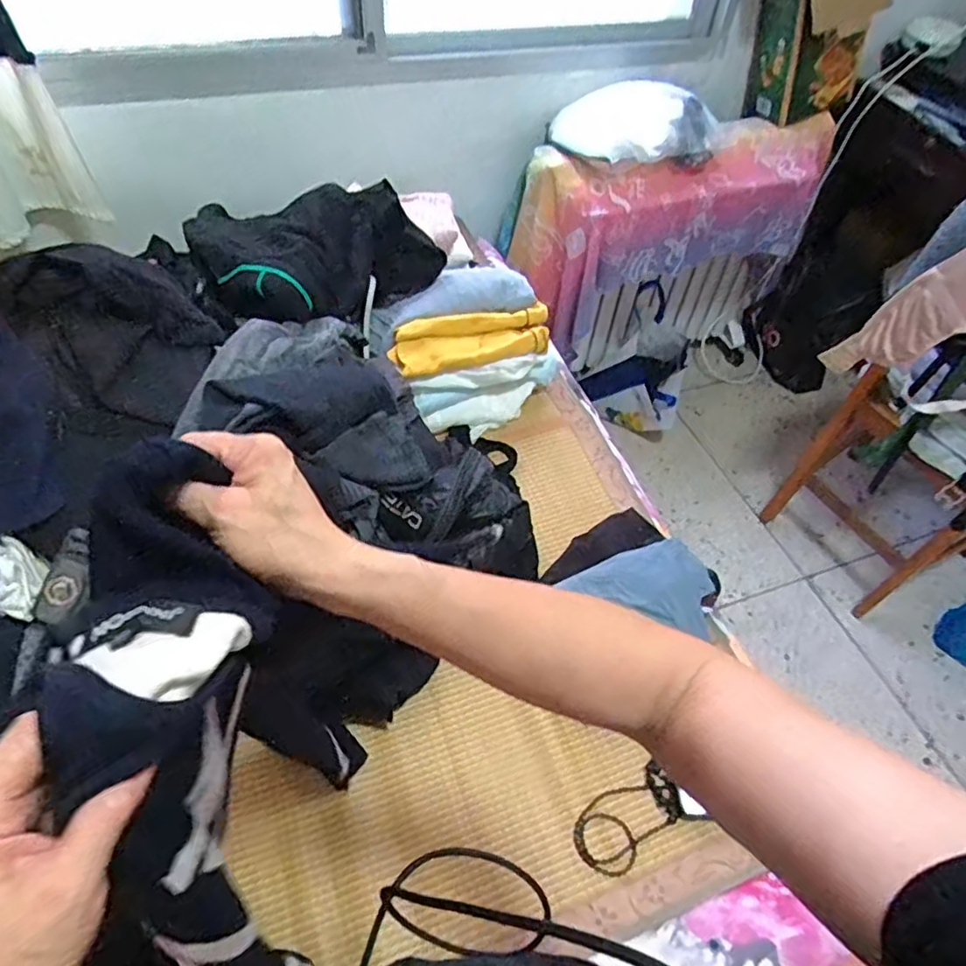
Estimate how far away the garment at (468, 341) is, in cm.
113.7
